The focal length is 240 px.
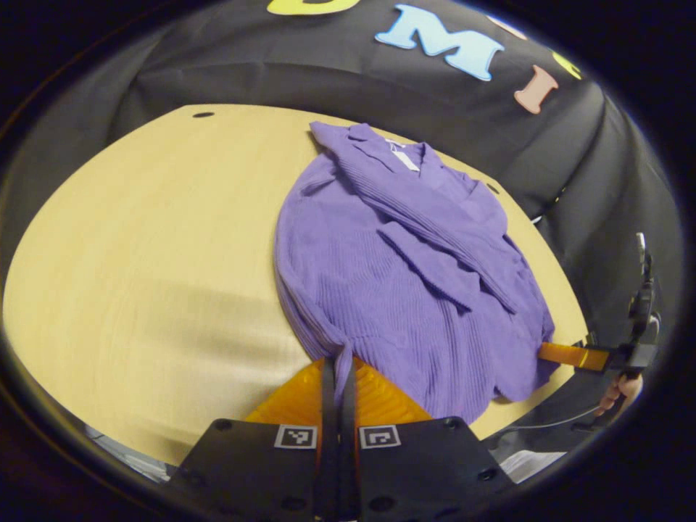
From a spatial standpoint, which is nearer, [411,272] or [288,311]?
[288,311]

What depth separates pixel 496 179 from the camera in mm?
803

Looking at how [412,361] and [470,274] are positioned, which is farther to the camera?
[470,274]

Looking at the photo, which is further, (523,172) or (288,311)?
(523,172)

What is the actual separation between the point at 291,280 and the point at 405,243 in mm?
141

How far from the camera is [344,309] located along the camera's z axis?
7.40 inches

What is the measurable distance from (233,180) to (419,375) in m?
0.328

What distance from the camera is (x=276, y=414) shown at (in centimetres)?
7.8

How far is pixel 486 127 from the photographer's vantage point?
2.013 feet

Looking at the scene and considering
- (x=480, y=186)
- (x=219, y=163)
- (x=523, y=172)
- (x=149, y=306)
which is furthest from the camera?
(x=523, y=172)

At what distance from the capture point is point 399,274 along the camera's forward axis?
23.4 centimetres

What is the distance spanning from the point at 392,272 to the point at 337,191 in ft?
0.489

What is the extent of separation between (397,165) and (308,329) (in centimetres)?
40.9

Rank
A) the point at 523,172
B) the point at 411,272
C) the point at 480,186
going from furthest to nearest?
the point at 523,172 → the point at 480,186 → the point at 411,272

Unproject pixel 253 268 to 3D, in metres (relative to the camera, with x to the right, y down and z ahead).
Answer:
(-0.084, 0.007, 0.194)

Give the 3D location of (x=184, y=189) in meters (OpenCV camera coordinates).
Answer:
(-0.206, -0.105, 0.228)

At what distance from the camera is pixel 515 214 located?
604mm

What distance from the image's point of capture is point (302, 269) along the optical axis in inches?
8.08

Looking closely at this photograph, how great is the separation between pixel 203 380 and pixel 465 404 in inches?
8.37

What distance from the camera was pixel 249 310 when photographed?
16.7cm

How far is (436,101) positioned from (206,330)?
2.910 feet

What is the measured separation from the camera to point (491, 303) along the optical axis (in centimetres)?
25.0

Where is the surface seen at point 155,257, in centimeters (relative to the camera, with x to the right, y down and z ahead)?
(-18.0, -0.6, 16.3)
